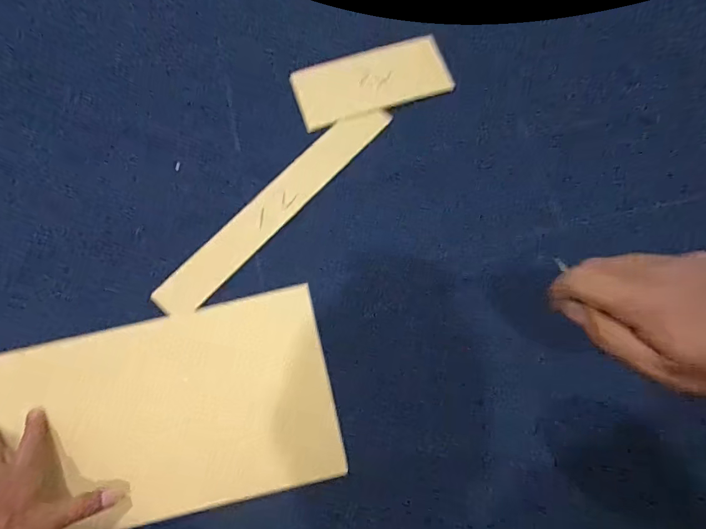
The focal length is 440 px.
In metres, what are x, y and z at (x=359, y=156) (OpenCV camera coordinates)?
(0.008, -0.141, 0.573)

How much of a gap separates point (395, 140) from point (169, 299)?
34.9cm

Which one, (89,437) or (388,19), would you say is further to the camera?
(388,19)

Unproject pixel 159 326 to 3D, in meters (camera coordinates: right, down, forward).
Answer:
(-0.227, 0.073, 0.516)

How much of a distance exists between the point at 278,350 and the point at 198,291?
4.60 inches

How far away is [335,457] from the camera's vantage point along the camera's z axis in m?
0.463

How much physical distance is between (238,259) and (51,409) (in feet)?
0.855

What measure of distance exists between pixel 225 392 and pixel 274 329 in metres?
0.090

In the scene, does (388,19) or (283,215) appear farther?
(388,19)

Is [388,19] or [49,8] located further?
[388,19]

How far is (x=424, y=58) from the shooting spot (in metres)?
0.609

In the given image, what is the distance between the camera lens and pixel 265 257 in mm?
537

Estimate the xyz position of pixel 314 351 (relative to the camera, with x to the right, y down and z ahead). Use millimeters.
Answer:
(-44, 100, 502)

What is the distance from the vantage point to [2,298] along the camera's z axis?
57.2cm

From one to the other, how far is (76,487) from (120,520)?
0.186 feet

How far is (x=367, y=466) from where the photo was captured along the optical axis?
1.721ft

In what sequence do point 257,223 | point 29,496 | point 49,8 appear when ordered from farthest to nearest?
point 49,8 → point 257,223 → point 29,496

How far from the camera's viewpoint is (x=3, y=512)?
36.4 centimetres

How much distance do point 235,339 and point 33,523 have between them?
237 millimetres

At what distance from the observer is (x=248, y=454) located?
485 mm

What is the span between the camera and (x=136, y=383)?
1.654ft

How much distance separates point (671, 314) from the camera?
26.0 cm

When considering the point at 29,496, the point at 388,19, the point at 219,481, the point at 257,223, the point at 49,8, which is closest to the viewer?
the point at 29,496
